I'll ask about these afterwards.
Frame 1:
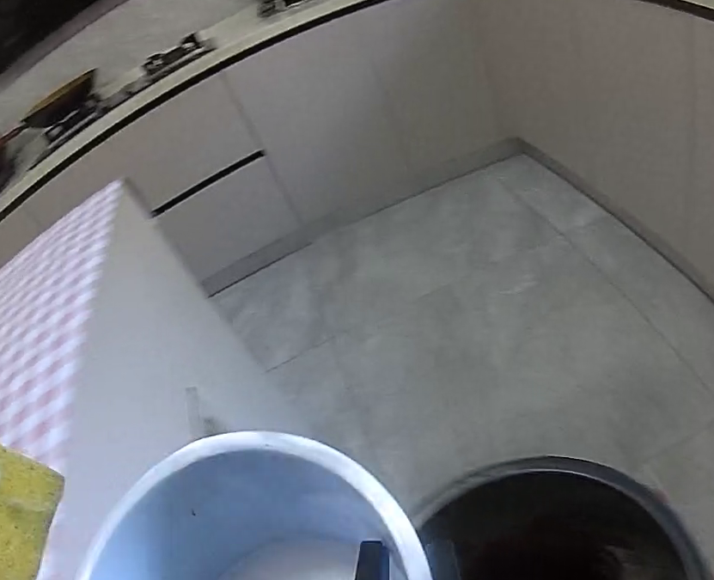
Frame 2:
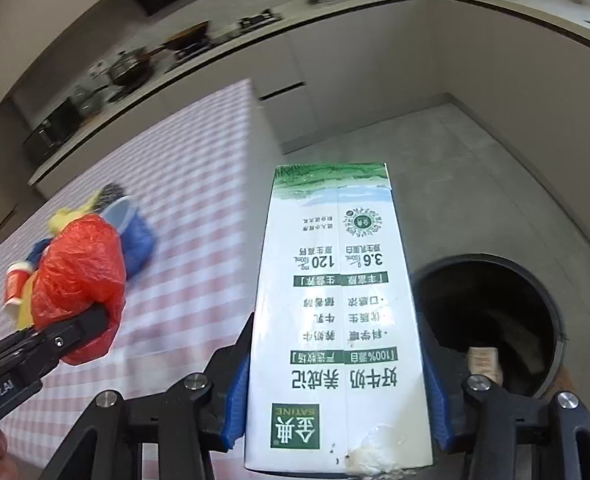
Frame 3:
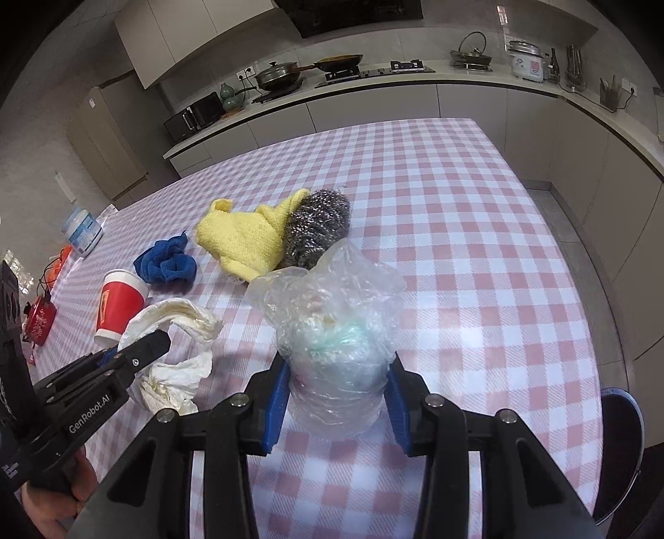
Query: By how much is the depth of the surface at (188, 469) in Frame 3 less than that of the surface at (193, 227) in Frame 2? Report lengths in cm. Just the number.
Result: 26
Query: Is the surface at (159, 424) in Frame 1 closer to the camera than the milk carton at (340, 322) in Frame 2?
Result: No.
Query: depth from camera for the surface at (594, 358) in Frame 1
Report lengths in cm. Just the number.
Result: 120
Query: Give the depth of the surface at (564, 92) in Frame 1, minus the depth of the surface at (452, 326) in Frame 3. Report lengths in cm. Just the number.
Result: 128
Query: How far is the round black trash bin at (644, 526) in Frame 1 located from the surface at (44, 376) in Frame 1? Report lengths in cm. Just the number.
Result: 45
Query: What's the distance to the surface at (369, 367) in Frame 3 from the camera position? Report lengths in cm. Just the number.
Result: 9
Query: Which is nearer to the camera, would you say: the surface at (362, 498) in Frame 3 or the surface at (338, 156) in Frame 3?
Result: surface at (362, 498) in Frame 3
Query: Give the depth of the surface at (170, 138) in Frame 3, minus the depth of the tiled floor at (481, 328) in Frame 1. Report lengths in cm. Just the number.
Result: 33
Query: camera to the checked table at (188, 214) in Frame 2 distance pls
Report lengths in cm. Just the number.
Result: 33
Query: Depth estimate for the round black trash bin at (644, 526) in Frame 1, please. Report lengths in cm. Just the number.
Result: 31
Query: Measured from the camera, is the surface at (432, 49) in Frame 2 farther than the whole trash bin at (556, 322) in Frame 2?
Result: Yes.
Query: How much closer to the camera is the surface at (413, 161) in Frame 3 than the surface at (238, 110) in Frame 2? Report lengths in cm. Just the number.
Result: 20
